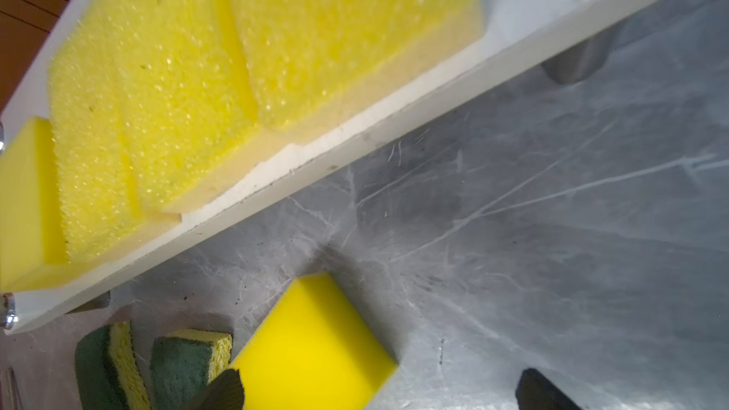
- Would a person carrying the yellow rectangular foam sponge near <334, 45> over to the coarse yellow sponge near <189, 107> have to move it toward the right or the left side of the photo?
[A] left
[B] right
- A
- Which direction, right or left, would a robot push the yellow rectangular foam sponge near <334, 45> to get it to the green-topped sponge near <113, 393>?
[A] right
[B] left
- B
- With respect to the coarse yellow sponge near <189, 107>, does the green-topped sponge near <113, 393> appear down or up in the frame?
[A] up
[B] down
- B
- Seen from the camera, does the yellow rectangular foam sponge near <334, 45> appear farther or closer than the green-topped sponge near <113, 393>?
[A] closer
[B] farther
- A
